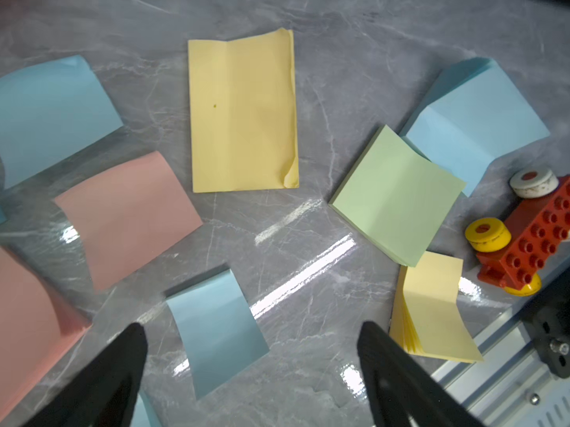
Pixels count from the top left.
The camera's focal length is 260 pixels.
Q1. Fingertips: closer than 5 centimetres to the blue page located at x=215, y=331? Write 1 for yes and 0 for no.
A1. 0

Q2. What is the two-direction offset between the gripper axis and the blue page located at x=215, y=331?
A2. 2.7 centimetres left, 8.2 centimetres down

